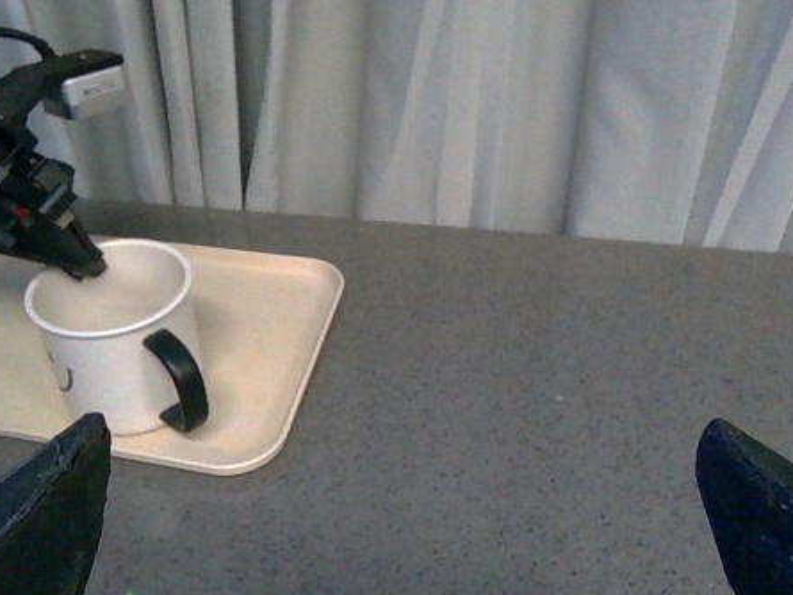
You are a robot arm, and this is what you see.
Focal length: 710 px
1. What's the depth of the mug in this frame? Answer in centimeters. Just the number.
39.0
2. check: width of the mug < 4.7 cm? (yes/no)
No
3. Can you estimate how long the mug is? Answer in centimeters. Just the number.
11.9
